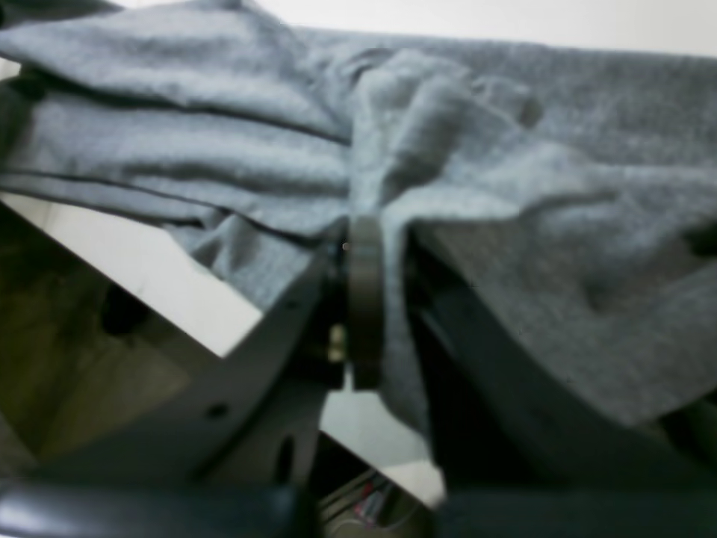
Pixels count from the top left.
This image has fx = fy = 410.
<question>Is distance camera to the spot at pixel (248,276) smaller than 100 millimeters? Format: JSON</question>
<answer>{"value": false}</answer>
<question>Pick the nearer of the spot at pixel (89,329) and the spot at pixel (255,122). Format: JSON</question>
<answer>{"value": "spot at pixel (255,122)"}</answer>
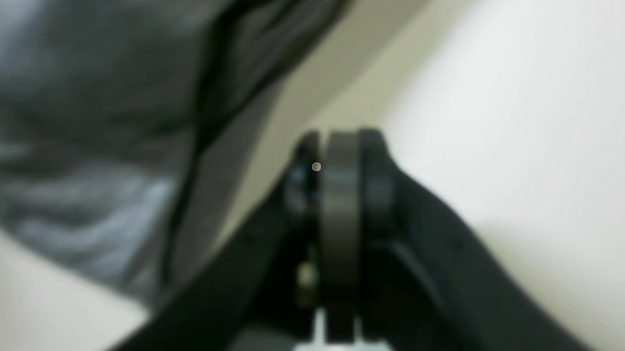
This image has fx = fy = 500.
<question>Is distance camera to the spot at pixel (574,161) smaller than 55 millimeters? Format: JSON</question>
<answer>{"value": false}</answer>
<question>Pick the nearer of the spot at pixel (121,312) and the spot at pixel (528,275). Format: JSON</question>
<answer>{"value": "spot at pixel (528,275)"}</answer>
